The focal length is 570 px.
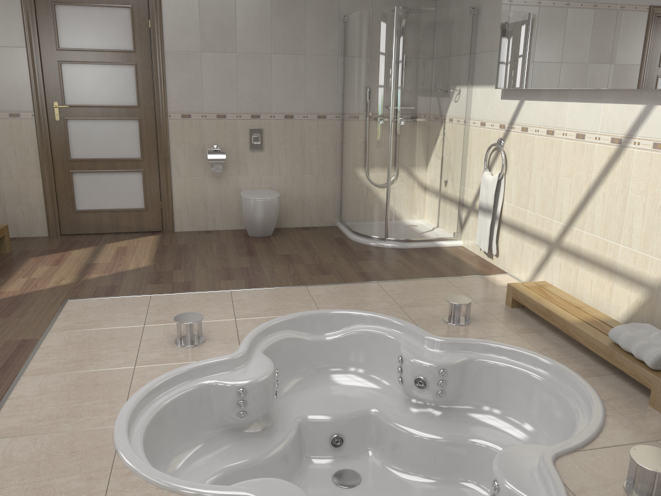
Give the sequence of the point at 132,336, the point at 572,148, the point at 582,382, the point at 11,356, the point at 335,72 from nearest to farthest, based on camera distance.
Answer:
the point at 582,382 → the point at 11,356 → the point at 132,336 → the point at 572,148 → the point at 335,72

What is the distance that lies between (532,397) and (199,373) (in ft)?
5.32

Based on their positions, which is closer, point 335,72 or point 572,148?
point 572,148

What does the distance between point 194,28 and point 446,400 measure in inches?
145

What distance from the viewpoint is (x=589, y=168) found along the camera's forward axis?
3270 millimetres

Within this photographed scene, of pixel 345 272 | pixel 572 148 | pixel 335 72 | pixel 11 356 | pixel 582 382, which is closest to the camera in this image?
pixel 582 382

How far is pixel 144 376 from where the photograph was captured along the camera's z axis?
2616 mm

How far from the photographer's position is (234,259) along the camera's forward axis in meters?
4.42

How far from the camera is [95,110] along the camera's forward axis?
486 centimetres

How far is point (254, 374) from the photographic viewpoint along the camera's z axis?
9.01 feet

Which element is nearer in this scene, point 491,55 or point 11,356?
point 11,356

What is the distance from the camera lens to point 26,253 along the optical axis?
450 cm

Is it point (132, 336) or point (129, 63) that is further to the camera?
point (129, 63)

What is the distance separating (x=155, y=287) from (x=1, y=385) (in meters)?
1.35

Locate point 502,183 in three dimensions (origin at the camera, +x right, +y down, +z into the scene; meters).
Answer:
(1.26, -0.47, 4.19)

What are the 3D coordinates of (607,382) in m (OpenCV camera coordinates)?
(1.27, 0.62, 2.62)

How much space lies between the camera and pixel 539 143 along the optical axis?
3.74 metres

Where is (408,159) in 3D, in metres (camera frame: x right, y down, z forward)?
(0.63, -0.72, 4.66)

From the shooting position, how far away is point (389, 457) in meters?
3.02

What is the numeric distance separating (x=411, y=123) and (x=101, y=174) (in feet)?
8.90

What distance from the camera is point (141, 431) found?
2281mm

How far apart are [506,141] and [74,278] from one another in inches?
126

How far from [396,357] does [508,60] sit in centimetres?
218
